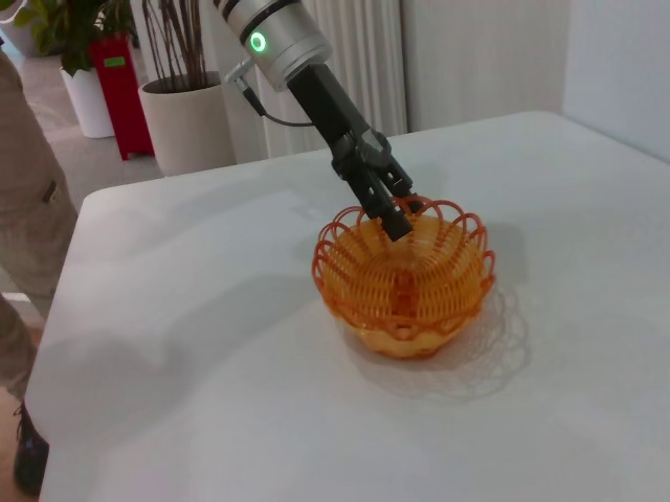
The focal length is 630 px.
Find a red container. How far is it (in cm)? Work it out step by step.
Pixel: (118, 88)
Opposite edges: (107, 36), (133, 155)
Size in pixels = √((133 − 107)² + (155 − 36)²) = 122 px
Real size ≈ 51.5 cm
Distance = focal length × real size / size in pixels = 630 × 51.5 / 122 = 265.9 cm
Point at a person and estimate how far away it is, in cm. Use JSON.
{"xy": [26, 252], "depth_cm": 105.6}
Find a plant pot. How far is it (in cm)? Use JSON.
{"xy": [195, 126], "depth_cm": 186.4}
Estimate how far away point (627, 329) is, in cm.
40.8
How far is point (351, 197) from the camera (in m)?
0.645
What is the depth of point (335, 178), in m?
0.698
